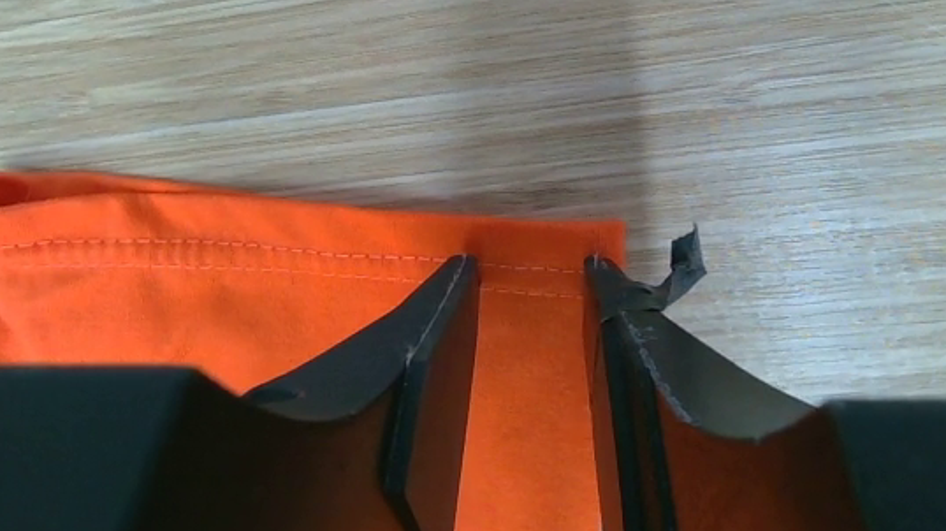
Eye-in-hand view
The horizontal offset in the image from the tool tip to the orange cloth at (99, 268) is ten centimetres left.
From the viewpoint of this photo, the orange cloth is sixteen centimetres away.
